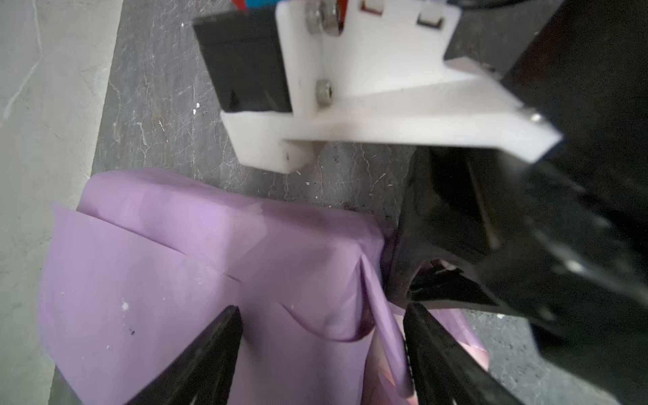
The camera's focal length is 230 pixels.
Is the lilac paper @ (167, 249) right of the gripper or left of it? left
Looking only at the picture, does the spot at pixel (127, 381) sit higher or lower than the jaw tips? lower
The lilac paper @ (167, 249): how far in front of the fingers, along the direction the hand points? 2.9 centimetres
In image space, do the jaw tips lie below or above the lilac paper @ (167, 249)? below
